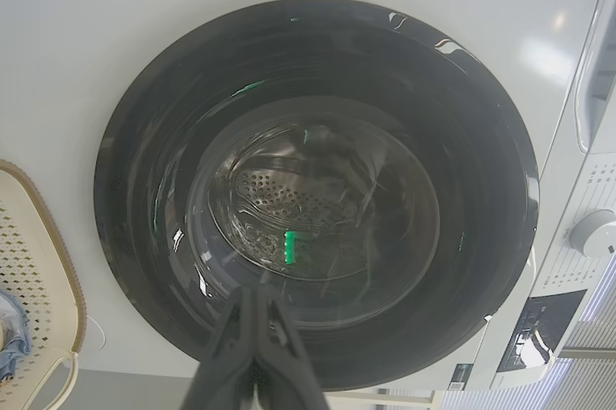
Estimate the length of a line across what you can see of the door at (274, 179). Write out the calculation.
True size ≈ 45.0 cm
Opposite edges: (101, 141), (533, 238)
Apparent size = sqrt((533 - 101)^2 + (238 - 141)^2) = 443 px
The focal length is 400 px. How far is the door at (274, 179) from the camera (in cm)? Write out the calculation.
Depth = focal length * true size / apparent size = 400 * 45.0 / 443 = 40.6 cm
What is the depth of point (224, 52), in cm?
34.6
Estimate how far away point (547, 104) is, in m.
0.369
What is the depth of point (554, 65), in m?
0.349
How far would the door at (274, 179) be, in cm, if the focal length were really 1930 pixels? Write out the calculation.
Depth = focal length * true size / apparent size = 1930 * 45.0 / 443 = 196.0 cm
